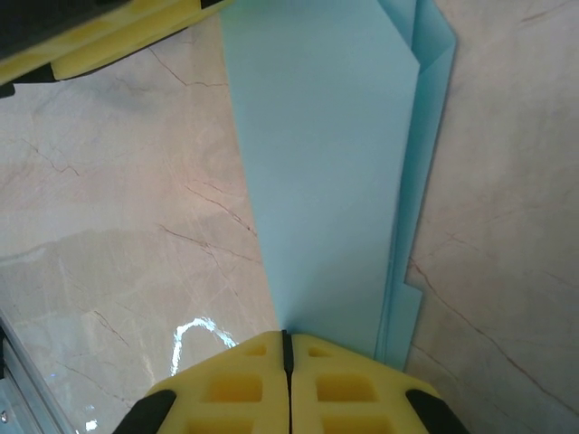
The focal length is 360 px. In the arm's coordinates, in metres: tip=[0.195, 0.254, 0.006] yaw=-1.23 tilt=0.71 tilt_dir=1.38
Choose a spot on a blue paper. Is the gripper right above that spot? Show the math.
Blue paper: pixel (322, 71)
Where the gripper would land: (296, 348)
Gap right in the picture ≈ 0.010 m
Gap up in the picture ≈ 0.067 m
Picture right, in the arm's axes = (cos(yaw), sin(yaw)) = (cos(-1.23), sin(-1.23)) = (0.334, -0.942)
Picture up, in the arm's axes = (-sin(yaw), cos(yaw)) = (0.942, 0.334)
Move = gap right × picture right + gap up × picture up = 0.010 × (0.334, -0.942) + 0.067 × (0.942, 0.334) = (0.066, 0.013) m
Goal = tip + move = (0.195, 0.254) + (0.066, 0.013) = (0.261, 0.267) m
Length of the move = √(0.066² + 0.013²) = 0.067 m
Lined up (within 0.02 m)? 0.067 ≥ 0.02, so no
